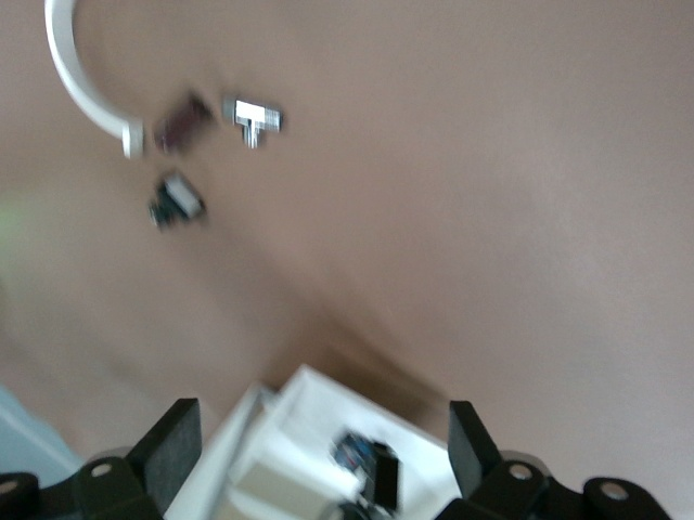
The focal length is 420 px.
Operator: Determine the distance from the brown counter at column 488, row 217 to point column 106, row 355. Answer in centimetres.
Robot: 57.6 cm
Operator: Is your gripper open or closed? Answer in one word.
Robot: Open
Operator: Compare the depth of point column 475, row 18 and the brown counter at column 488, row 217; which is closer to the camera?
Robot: point column 475, row 18
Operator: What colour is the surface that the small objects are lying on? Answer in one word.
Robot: Brown
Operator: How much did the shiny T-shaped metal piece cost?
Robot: I can't tell what it cost from the photo.
